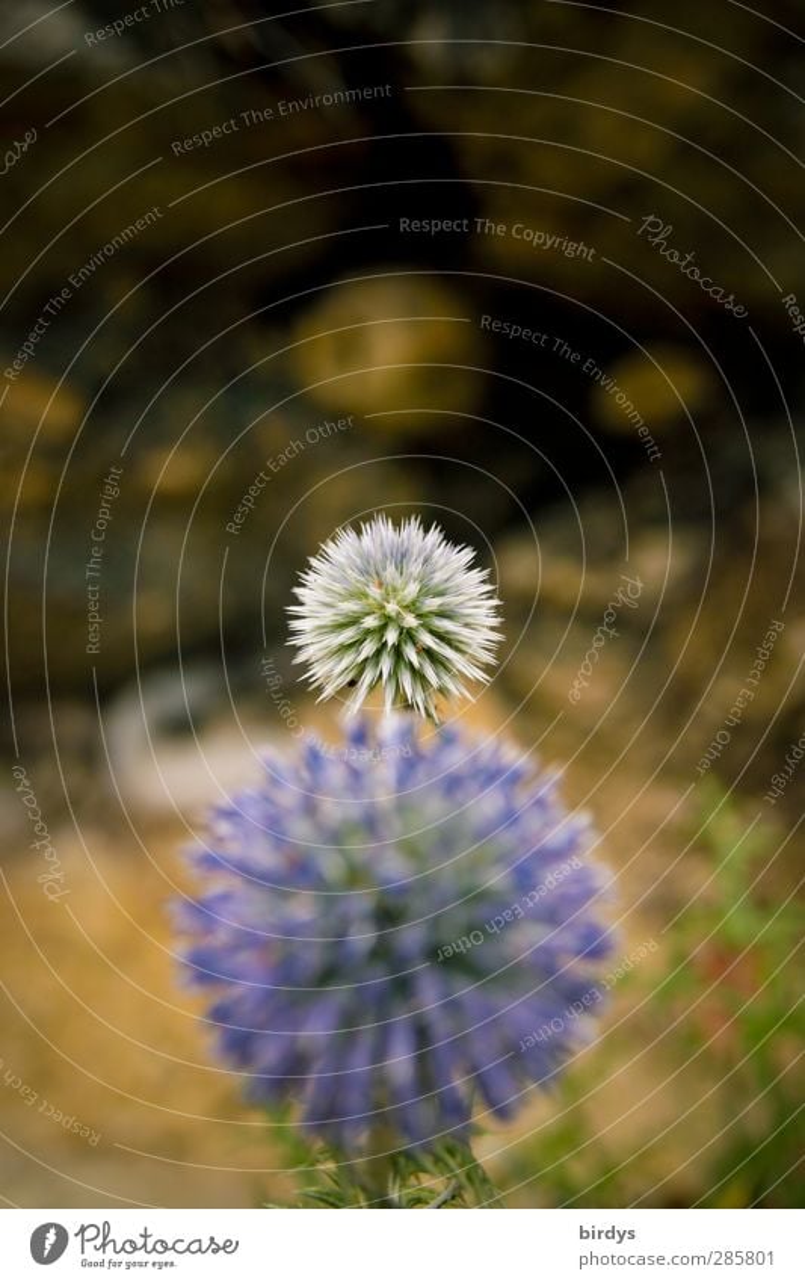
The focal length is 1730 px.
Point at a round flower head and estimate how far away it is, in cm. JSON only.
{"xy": [396, 934], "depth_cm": 18.7}
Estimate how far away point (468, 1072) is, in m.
0.187
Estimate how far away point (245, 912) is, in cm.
18.7
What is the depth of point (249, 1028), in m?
0.186
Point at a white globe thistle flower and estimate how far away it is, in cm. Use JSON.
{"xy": [394, 615], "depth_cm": 19.7}
